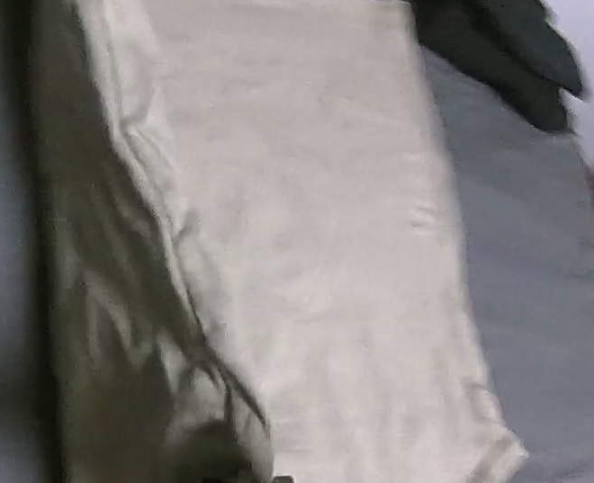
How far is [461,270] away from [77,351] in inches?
10.57

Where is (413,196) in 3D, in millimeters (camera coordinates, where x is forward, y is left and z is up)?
(372, -65, 26)

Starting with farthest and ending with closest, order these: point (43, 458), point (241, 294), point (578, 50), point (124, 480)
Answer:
point (578, 50) → point (241, 294) → point (43, 458) → point (124, 480)

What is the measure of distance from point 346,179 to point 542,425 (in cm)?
21.1

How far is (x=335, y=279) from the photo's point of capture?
306 mm

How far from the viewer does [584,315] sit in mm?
498

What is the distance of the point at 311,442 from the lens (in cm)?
26.6

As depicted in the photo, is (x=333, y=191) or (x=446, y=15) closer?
(x=333, y=191)

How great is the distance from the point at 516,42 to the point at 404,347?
29.8cm

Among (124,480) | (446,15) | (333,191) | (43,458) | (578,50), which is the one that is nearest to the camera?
(124,480)

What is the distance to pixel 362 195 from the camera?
341mm

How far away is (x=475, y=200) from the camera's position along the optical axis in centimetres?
42.9

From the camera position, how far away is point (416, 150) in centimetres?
39.1

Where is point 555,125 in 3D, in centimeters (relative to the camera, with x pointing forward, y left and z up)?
(55.3, -22.7, 10.7)

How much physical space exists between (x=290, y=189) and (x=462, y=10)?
0.817ft

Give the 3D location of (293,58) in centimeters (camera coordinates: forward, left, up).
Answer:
(34.6, 0.1, 9.8)

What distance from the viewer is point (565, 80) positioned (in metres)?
0.548

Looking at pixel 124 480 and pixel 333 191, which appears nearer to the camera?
pixel 124 480

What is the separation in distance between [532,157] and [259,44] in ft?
0.942

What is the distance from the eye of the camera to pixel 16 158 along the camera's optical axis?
219 mm

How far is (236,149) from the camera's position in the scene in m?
0.292

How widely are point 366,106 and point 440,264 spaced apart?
0.098 metres

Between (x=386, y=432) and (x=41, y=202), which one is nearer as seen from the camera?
(x=41, y=202)
